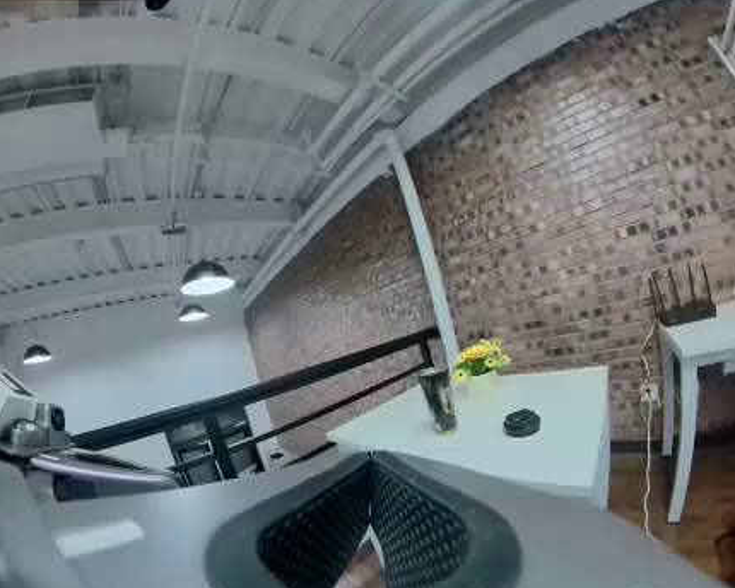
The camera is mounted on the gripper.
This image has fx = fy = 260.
How far away from the viewer does the lid at <520, 423> sit (metres)? Round it. Number only.
0.5

Tell me how far into the scene the point at <279, 122> sits, measured from the camera. [metres] Round it. Number only.
1.9

Farther one, the point at <582, 245> or the cup at <438, 400>?
point at <582, 245>

Tell me the distance between the camera and the point at <238, 289>. [metres] Round it. Number only.
5.3

How far is the point at <327, 390> from where the picture was taken (metres)? Round it. Number only.
3.1

Let me know the depth of the point at <472, 240>. [metres] Round it. Number only.
1.6

